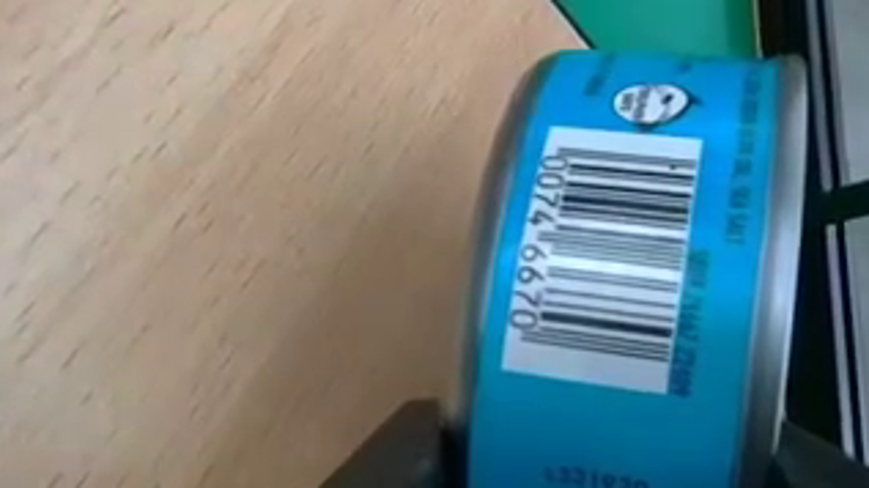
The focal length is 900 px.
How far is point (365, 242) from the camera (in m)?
0.15
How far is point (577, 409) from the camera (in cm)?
8.9
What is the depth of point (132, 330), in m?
0.12
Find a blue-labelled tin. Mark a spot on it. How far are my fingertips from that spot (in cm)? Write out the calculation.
Where the fingertips would meet: at (572, 458), depth ≈ 10.9 cm
Blue-labelled tin: at (642, 193), depth ≈ 9.3 cm
Forward = object depth − fingertip depth = 9.3 − 10.9 = -1.6 cm
Right of the fingertips ≈ 0.6 cm
Down from the fingertips ≈ -3.0 cm
Distance = √(forward² + right² + down²) = √((-1.6)² + 0.6² + (-3.0)²) = 3.5 cm
